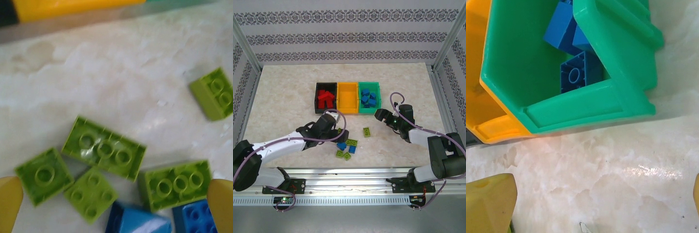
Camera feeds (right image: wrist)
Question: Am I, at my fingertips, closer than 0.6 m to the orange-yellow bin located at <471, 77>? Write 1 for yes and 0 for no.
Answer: 1

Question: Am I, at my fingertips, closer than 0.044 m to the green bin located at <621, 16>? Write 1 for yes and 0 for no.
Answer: 0

